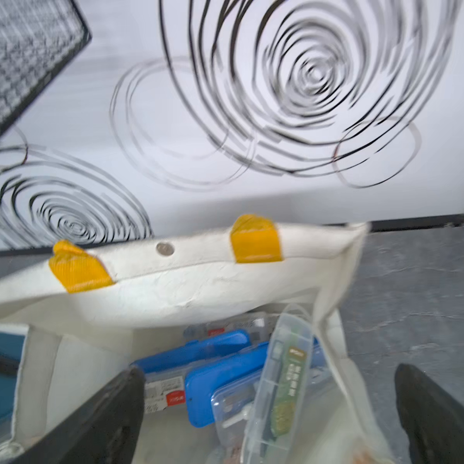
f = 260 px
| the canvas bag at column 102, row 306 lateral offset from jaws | Left by 149 mm. |
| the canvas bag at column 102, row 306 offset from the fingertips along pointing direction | 111 mm. |
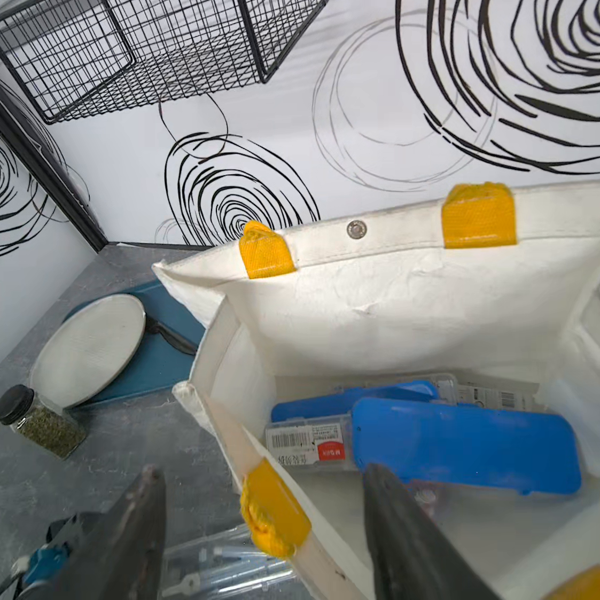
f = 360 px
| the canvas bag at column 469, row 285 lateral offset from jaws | Right by 137 mm. |
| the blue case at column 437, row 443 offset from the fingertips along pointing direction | 120 mm. |
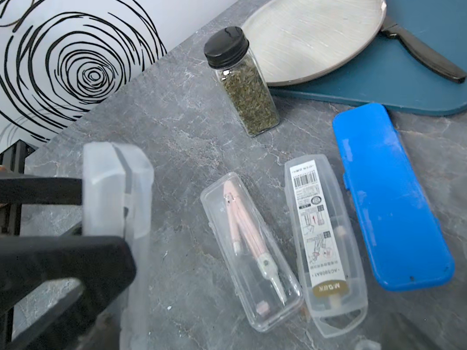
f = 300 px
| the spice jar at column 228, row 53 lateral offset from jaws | Left by 22 mm. |
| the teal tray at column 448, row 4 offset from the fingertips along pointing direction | 316 mm. |
